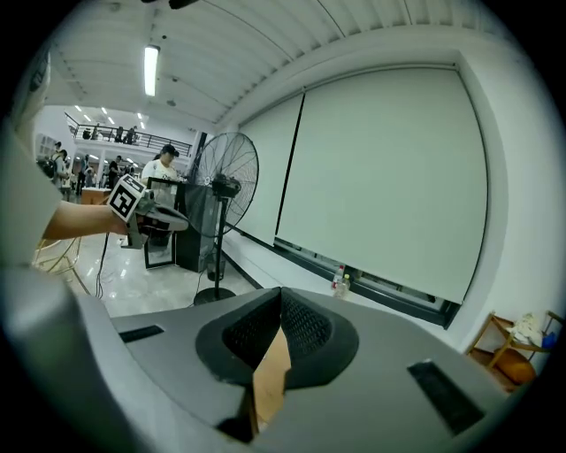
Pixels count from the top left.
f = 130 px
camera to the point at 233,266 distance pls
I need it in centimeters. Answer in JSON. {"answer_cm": 181.6}
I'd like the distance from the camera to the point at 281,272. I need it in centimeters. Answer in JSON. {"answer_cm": 127.9}
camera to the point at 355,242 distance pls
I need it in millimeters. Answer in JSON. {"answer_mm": 941}
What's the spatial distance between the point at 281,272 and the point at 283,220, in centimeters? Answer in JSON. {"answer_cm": 53.5}
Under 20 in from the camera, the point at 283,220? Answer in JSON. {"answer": false}
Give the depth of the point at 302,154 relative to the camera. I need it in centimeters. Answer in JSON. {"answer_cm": 128.9}
